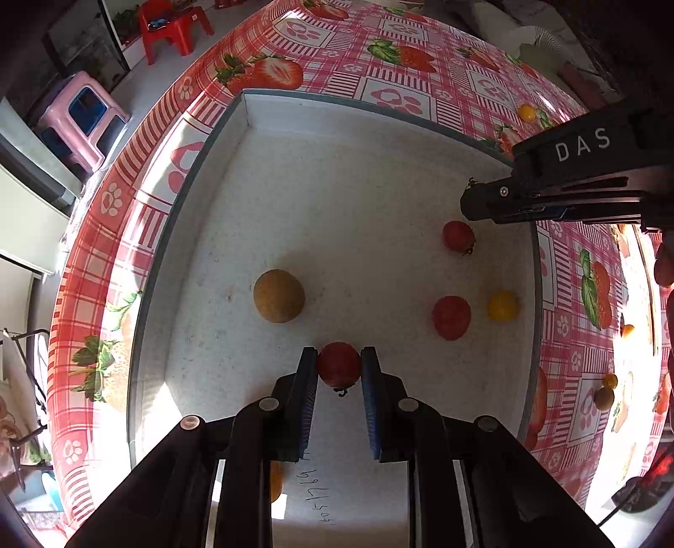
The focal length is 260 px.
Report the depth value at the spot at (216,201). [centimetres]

It's 14.2 centimetres away.

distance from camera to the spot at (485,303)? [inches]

5.8 inches from the camera.

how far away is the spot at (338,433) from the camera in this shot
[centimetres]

It's 12.3 centimetres away.

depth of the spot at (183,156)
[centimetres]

The camera is 13.5 centimetres from the spot at (183,156).

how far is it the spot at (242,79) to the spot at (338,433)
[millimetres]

Just about 271 millimetres.

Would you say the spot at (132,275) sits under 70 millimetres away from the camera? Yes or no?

no

